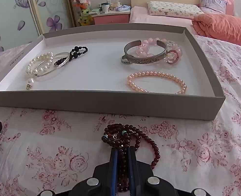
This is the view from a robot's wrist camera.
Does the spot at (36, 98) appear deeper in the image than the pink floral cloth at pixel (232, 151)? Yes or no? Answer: Yes
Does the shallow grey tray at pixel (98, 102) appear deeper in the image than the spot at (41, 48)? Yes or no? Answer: No
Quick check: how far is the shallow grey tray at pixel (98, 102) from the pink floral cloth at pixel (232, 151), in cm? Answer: 14 cm
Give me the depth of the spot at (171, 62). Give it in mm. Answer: 213 mm
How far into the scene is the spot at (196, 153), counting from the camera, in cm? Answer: 12 cm
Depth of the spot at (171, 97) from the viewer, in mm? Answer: 125 mm
